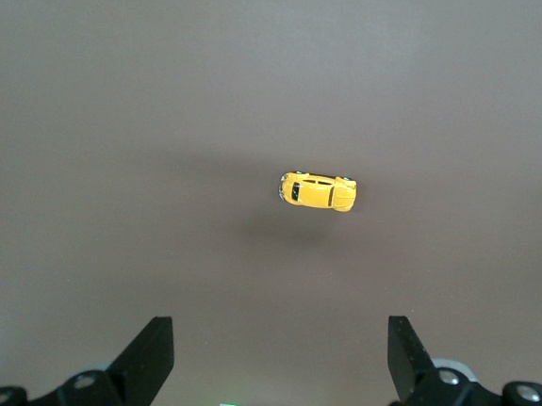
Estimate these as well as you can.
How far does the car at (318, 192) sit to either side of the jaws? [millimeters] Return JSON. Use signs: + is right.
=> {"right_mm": 28}
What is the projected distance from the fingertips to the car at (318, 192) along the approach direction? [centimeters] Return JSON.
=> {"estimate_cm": 34.4}
